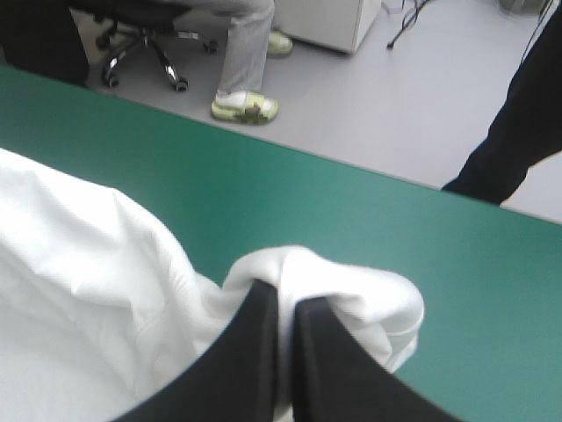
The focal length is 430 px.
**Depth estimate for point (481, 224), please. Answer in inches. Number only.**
21.5

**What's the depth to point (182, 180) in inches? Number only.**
23.3

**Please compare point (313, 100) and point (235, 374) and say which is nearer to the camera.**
point (235, 374)

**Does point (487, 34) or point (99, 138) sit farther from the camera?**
point (487, 34)

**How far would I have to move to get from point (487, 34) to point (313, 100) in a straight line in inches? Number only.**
35.7

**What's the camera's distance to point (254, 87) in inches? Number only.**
66.8

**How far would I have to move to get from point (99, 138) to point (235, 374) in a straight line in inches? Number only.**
24.7

